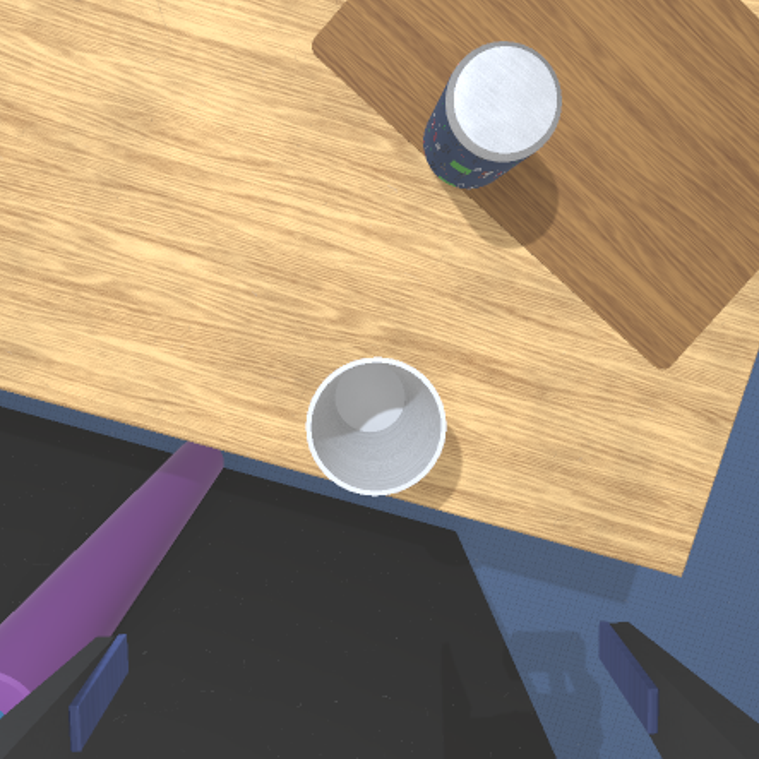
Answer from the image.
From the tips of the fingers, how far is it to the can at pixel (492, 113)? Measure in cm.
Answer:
The gap from the gripper tips to the can at pixel (492, 113) is around 32.5 cm.
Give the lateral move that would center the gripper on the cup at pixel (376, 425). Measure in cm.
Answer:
The left-right offset of the cup at pixel (376, 425) with respect to the end effector is 1.2 cm to the right.
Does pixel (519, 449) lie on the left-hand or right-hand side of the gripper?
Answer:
Measured against the claw, pixel (519, 449) lies right.
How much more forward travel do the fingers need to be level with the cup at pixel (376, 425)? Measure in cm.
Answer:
Measured along the approach axis, the fingertips are short of the cup at pixel (376, 425) by 39.1 cm.
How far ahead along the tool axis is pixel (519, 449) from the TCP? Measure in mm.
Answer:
The approach-axis offset between the TCP and pixel (519, 449) is 397 mm.
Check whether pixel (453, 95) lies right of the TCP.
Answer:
yes
